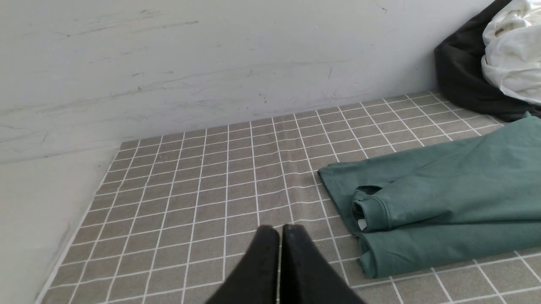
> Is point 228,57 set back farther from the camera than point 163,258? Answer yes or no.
Yes.
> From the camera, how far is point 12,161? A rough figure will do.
843 millimetres.
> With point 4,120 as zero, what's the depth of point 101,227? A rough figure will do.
-214 millimetres.
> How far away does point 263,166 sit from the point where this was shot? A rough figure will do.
653 millimetres.
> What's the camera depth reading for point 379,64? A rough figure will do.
765 millimetres.
